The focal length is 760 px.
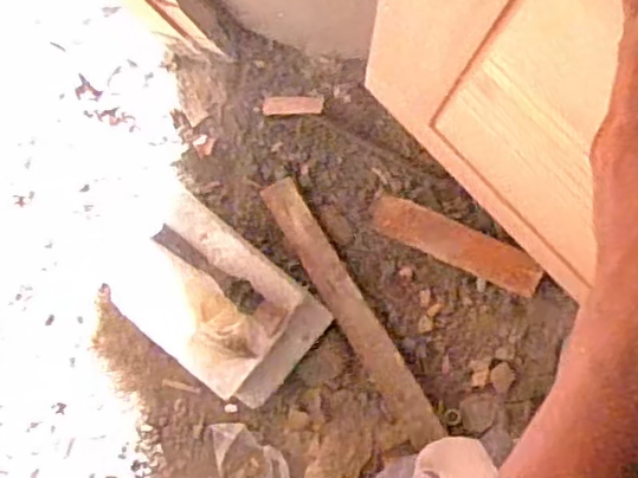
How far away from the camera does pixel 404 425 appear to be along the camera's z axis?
1233 mm

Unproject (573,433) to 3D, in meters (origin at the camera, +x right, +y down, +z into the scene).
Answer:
(0.116, 0.089, 0.354)

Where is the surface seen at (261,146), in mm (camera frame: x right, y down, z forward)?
(-94, -151, 1238)

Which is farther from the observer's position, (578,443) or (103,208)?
(103,208)

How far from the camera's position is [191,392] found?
1.243 metres

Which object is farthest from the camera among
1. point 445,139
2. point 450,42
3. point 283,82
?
point 283,82

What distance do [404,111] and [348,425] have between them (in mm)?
552

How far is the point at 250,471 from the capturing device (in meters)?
1.238

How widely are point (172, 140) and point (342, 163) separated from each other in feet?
0.946

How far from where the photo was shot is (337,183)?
1.235 metres

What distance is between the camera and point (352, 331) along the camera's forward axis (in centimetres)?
123.5

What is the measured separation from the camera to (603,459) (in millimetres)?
347

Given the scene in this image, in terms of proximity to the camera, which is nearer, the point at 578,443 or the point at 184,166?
the point at 578,443

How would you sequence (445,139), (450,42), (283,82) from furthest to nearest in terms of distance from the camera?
(283,82) → (445,139) → (450,42)

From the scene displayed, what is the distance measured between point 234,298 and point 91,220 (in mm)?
338

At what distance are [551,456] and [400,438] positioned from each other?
935 mm

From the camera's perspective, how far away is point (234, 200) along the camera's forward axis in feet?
4.214

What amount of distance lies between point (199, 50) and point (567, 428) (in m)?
0.943

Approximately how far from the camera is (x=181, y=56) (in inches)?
47.56

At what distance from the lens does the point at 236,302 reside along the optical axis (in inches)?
42.98

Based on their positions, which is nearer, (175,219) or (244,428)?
(175,219)

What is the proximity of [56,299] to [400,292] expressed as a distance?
0.574 meters

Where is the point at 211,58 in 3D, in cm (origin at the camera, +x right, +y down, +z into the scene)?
(-16.8, -28.1, 118.4)
